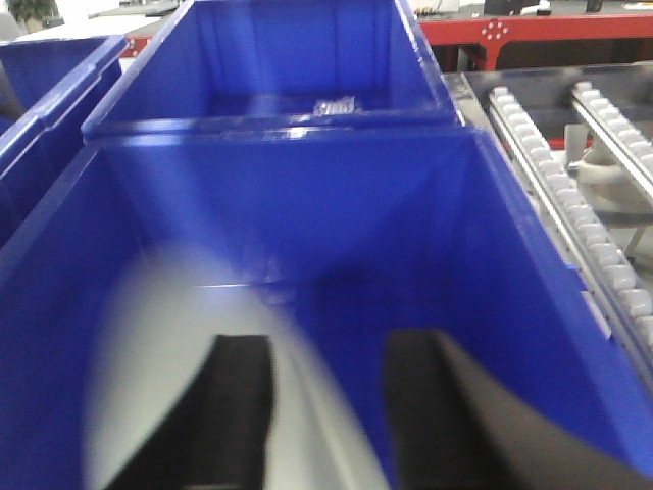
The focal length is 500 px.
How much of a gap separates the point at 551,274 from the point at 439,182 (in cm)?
18.1

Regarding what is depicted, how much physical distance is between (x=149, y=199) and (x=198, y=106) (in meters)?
0.349

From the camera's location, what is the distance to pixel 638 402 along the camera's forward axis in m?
0.229

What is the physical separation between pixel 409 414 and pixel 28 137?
0.437 meters

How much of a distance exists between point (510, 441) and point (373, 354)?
0.400 m

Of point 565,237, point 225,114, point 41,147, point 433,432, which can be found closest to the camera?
point 433,432

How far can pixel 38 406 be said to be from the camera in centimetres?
33.7

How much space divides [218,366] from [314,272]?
0.431m

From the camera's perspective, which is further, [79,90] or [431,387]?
[79,90]

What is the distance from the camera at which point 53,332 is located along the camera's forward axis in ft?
1.183

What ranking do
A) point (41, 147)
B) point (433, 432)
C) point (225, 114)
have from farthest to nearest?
point (225, 114) → point (41, 147) → point (433, 432)

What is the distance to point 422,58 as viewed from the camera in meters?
0.563

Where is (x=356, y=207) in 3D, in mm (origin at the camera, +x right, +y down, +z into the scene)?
(29, -20, 484)

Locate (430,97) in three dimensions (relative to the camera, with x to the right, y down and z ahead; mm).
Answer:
(103, -130, 504)

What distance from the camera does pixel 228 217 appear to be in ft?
1.609

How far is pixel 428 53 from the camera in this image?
574 millimetres

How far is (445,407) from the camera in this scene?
8.6 cm

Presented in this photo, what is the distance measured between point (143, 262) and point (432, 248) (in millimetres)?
289

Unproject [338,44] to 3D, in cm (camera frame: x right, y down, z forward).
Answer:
(2.0, -30.9, 85.0)

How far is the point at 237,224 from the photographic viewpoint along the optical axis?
495 millimetres

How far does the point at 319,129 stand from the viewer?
17.75 inches

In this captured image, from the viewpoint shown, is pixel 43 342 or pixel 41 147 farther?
pixel 41 147

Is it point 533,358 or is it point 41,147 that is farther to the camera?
point 41,147
